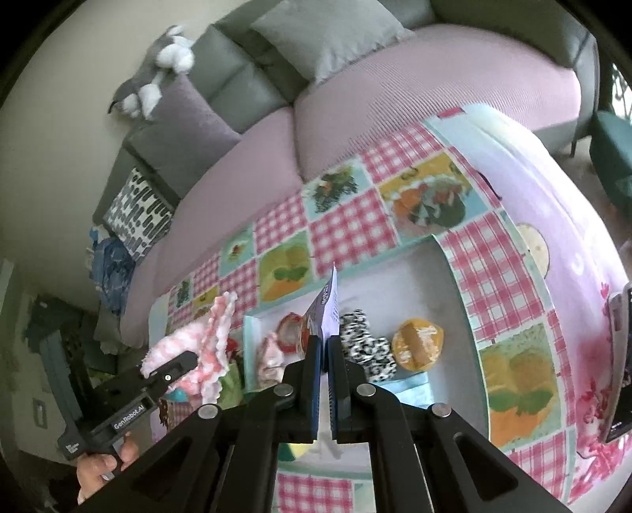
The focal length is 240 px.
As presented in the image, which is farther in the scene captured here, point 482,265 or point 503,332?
point 482,265

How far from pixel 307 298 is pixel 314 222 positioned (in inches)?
5.11

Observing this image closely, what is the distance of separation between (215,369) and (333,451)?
6.65 inches

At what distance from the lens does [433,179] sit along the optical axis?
273 mm

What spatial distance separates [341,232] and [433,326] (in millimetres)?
189

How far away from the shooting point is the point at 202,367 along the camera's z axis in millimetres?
206

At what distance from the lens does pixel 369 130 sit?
39.1cm

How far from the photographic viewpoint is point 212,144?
0.729 m

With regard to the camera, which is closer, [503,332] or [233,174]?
[503,332]

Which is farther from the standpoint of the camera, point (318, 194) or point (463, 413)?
point (318, 194)

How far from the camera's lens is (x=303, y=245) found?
14.94 inches

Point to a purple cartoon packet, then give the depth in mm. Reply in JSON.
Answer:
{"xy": [328, 308], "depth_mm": 133}

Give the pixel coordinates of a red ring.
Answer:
(290,334)

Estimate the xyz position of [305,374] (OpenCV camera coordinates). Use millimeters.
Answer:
(-6, 36, 86)

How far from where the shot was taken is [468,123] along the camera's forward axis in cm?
26.3

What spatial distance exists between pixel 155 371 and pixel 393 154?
0.412 meters

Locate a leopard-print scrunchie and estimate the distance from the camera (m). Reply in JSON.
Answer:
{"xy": [365, 347], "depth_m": 0.222}

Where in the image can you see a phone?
(624,371)

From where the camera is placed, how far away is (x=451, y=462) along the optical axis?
3.9cm

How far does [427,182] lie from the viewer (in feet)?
0.910

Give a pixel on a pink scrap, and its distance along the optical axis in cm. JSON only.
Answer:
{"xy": [271, 359], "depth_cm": 29.6}

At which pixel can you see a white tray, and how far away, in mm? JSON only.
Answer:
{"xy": [446, 312], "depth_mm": 218}

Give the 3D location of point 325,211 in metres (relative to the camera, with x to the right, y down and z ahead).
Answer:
(0.008, -0.106, 0.374)
